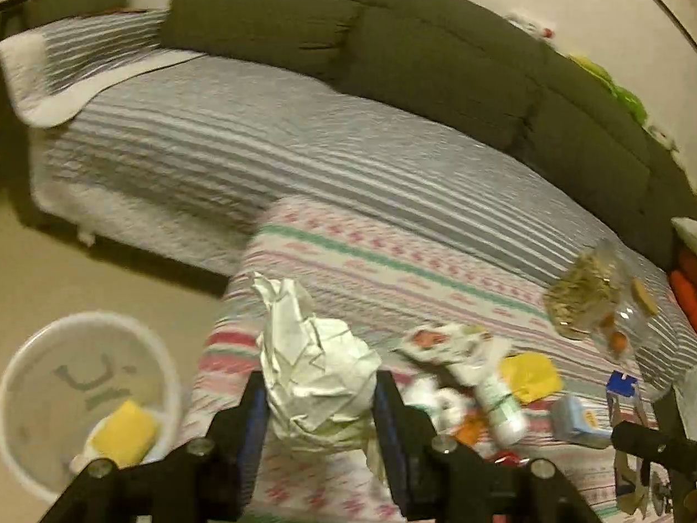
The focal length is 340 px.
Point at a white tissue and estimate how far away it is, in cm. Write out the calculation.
Pixel: (317, 367)
Edges: (264, 378), (376, 371)
Size in the image = √((376 − 264)² + (378 − 371)²) = 112 px
Physical size ≈ 3.7 cm
Depth = focal length × physical size ÷ size in the image = 340 × 3.7 ÷ 112 = 11.2 cm
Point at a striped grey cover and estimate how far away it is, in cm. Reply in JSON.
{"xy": [206, 139], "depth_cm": 45.4}
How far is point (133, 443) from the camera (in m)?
0.215
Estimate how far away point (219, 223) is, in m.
0.532
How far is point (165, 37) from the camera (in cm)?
69.7
